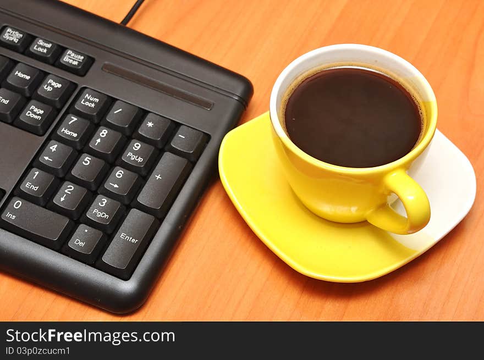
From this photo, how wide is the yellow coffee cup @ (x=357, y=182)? 0.081m
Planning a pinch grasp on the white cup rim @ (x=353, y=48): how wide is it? 0.085m
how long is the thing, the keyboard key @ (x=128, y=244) 0.036m
